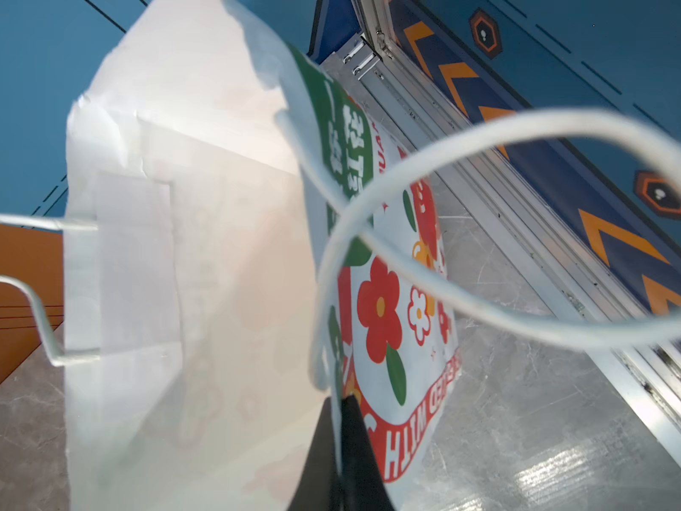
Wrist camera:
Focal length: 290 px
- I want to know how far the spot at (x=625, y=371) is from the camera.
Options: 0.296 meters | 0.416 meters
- 0.296 meters
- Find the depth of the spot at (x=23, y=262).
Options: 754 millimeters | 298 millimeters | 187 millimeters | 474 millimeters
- 474 millimeters
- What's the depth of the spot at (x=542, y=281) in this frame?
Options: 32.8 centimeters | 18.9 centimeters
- 32.8 centimeters
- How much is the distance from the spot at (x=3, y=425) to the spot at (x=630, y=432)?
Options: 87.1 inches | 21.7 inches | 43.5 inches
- 43.5 inches
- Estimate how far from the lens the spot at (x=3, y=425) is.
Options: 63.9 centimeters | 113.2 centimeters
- 63.9 centimeters
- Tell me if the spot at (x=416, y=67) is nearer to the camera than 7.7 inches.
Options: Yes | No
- No
